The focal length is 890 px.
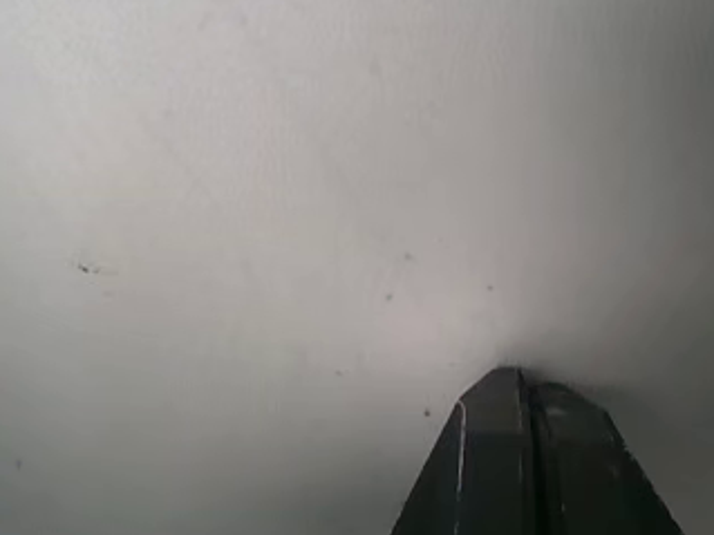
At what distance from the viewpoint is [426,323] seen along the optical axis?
0.127 m

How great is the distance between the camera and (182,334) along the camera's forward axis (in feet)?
0.440

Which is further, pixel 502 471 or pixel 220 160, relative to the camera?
pixel 220 160

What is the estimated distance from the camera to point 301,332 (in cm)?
13.2

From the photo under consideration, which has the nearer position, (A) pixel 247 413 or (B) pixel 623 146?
(B) pixel 623 146

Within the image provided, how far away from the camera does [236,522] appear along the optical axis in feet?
0.477

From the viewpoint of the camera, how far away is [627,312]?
0.397 feet

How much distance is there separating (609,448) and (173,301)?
67 mm

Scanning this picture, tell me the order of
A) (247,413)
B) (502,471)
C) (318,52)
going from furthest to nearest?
(247,413) > (318,52) > (502,471)

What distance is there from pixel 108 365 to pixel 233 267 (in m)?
0.027

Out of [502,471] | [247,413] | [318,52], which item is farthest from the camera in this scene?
[247,413]

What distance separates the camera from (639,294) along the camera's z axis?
0.121m

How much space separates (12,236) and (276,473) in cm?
5.3

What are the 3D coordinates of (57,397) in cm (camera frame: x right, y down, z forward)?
(-4.7, 2.0, 14.1)

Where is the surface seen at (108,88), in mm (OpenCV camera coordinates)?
(-33, -24, 122)

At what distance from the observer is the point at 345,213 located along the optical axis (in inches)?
4.88

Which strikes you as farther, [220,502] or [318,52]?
[220,502]

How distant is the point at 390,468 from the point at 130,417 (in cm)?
4.2

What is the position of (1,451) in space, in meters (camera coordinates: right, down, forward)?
(-0.057, 0.030, 0.145)

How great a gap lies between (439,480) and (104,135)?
0.216 feet

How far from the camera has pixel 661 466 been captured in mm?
124

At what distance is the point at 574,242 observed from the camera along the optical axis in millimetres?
121
